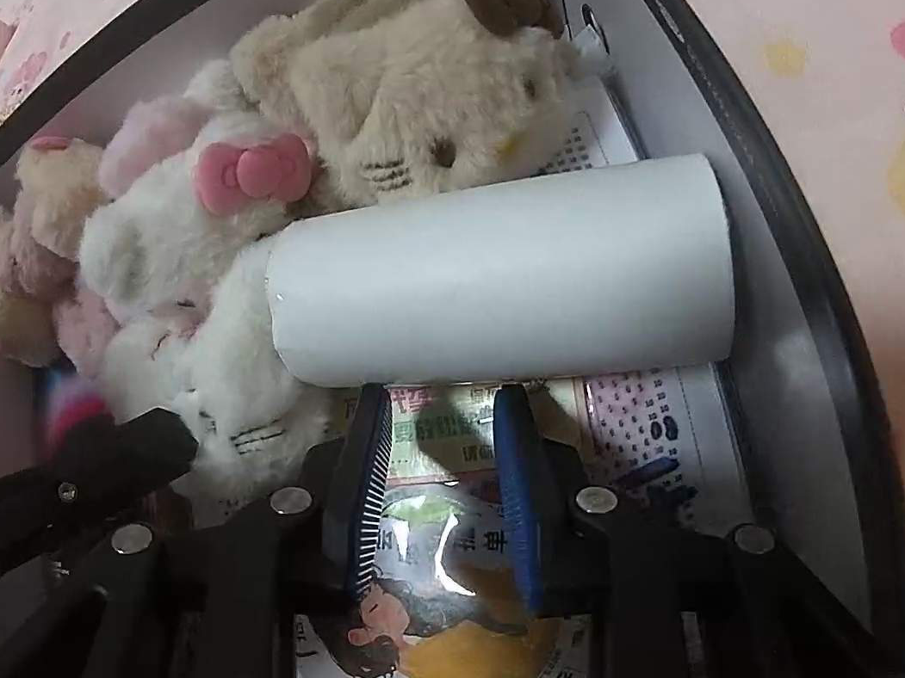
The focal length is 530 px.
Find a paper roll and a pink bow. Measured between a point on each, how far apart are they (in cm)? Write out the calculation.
Paper roll: pixel (583, 273), depth ≈ 9.6 cm
Pink bow: pixel (229, 175), depth ≈ 13.0 cm
Difference across the image ≈ 8.5 cm
Depth difference = 13.0 − 9.6 = 3.4 cm
Straight-line distance = √(difference across the image² + depth difference²) = √(8.5² + 3.4²) = 9.2 cm
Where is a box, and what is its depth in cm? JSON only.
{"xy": [798, 385], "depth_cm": 7.2}
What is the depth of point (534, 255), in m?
0.099
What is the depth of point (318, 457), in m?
0.093
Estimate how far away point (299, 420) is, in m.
0.123
